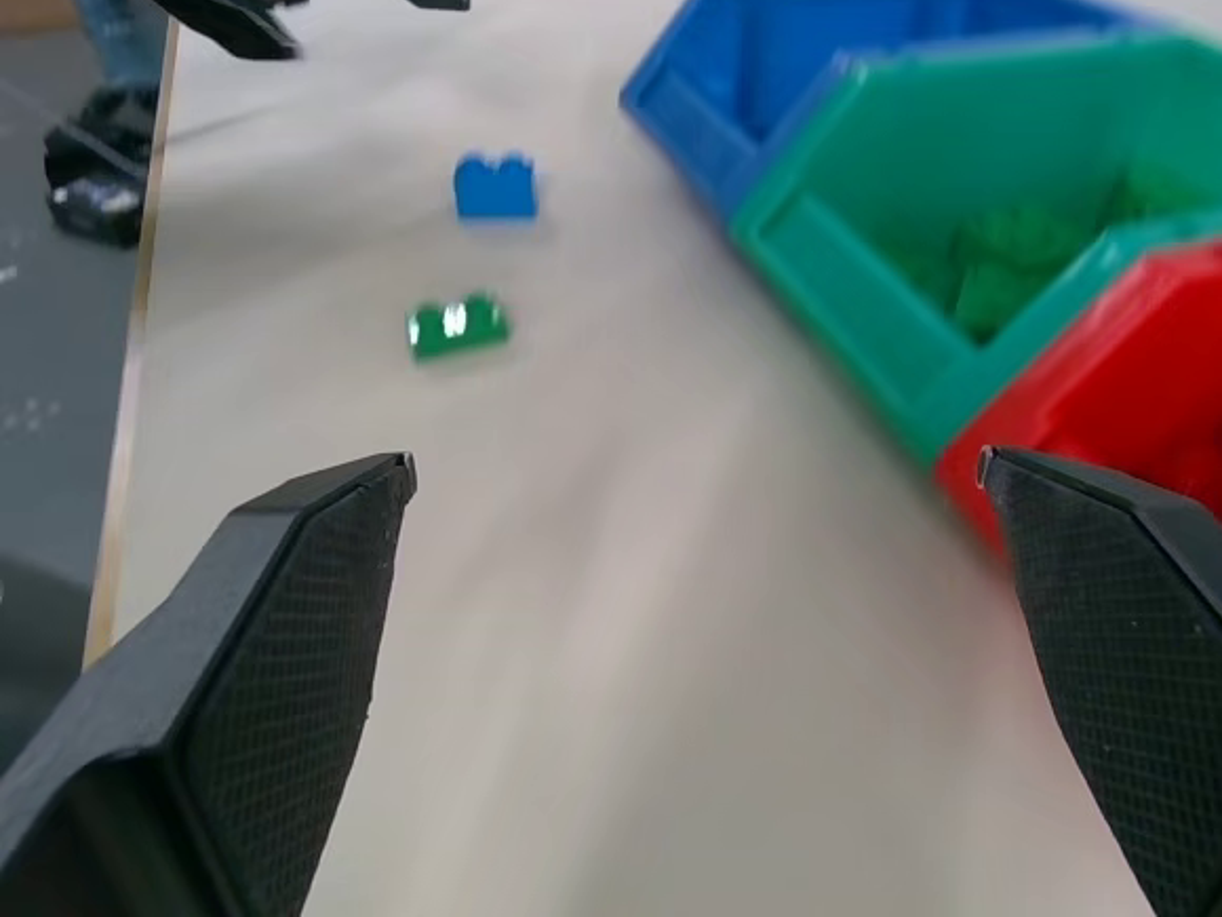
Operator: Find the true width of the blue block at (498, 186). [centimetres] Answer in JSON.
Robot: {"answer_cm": 3.3}
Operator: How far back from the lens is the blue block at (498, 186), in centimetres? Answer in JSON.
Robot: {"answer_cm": 33.6}
